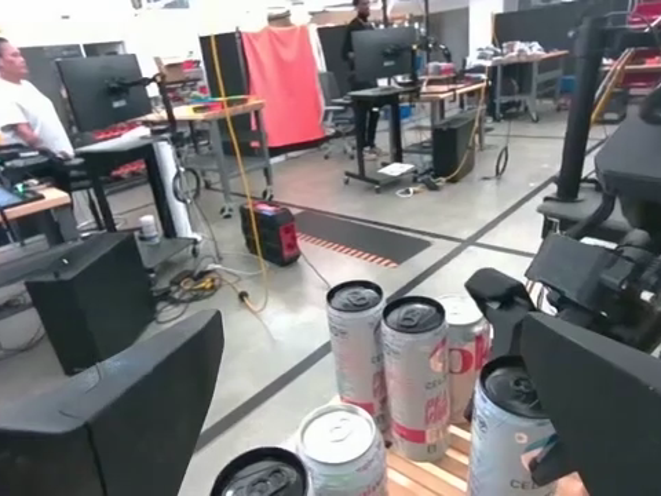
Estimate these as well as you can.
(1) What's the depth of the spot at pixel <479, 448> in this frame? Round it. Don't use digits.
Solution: Twenty-eight centimetres.
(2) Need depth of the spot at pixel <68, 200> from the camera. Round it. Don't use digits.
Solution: Two hundred forty centimetres.
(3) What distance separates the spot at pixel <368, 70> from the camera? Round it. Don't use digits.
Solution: Three hundred seventy centimetres.
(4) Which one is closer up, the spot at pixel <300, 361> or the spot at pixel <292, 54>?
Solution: The spot at pixel <300, 361>.
